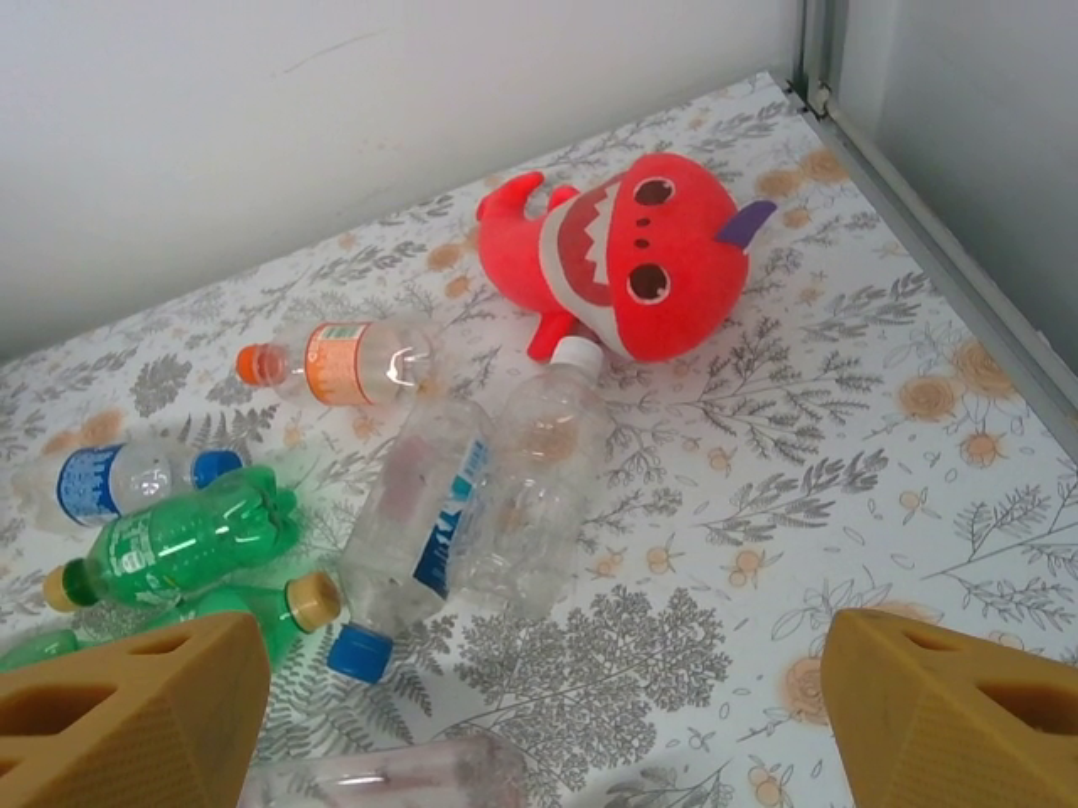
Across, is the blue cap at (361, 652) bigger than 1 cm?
yes

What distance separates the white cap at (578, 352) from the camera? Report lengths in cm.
I'd say 39.9 cm.

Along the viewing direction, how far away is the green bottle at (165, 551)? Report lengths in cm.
39.0 cm from the camera.

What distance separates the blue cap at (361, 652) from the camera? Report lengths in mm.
340 mm from the camera.

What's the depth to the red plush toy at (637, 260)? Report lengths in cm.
Looks like 37.1 cm.

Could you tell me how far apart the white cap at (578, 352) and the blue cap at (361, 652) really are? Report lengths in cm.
About 20.4 cm.

